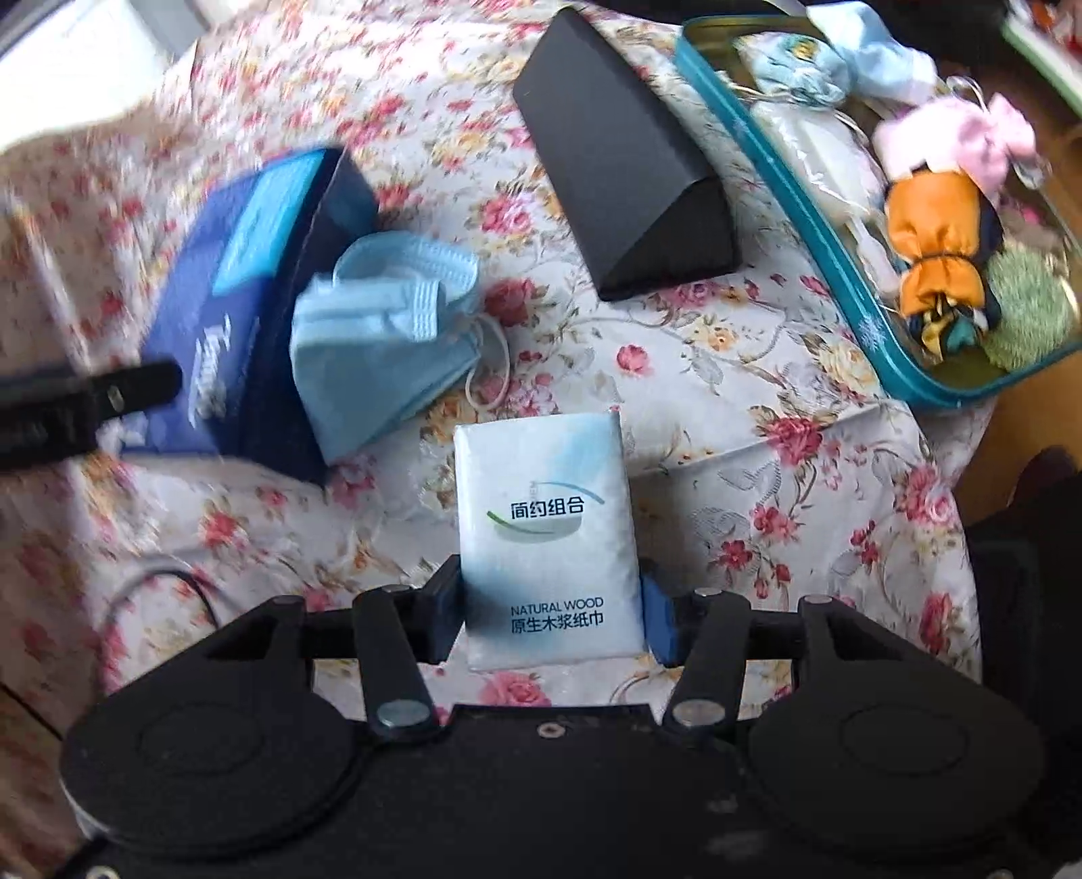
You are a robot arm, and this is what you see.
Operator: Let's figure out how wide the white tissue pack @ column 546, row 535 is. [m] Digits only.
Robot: 0.046
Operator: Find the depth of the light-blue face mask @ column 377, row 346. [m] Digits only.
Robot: 0.162
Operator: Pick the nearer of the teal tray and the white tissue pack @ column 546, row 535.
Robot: white tissue pack
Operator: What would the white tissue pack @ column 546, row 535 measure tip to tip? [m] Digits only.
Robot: 0.067
